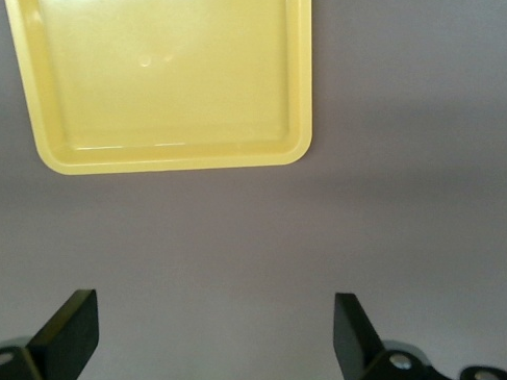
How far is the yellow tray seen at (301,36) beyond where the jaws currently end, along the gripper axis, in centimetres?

30.4cm more.

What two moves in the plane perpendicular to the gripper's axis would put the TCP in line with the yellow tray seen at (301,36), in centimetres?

Move the gripper 7.5cm right and 15.6cm up.

